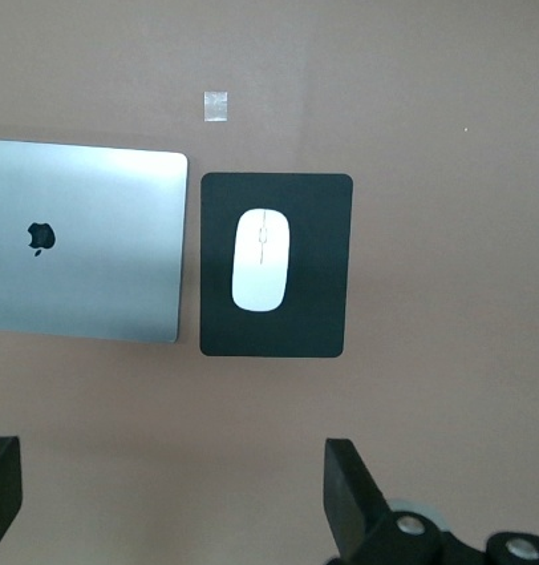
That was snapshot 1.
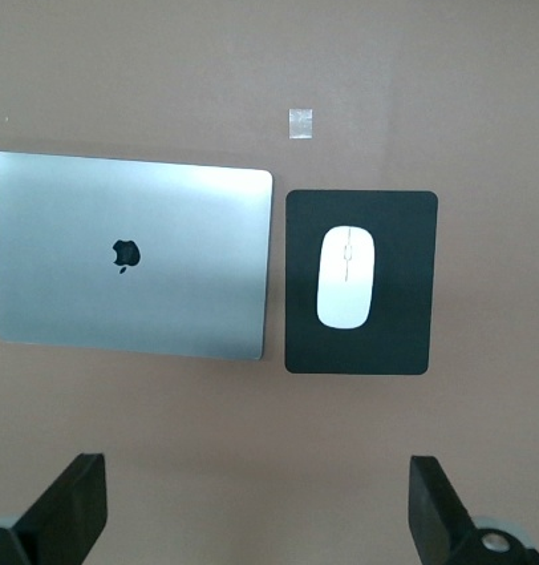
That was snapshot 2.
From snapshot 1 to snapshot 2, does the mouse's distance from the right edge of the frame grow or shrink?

Shrink.

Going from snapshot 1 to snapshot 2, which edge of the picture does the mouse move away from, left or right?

Left.

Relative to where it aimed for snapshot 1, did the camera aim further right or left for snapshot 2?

Left.

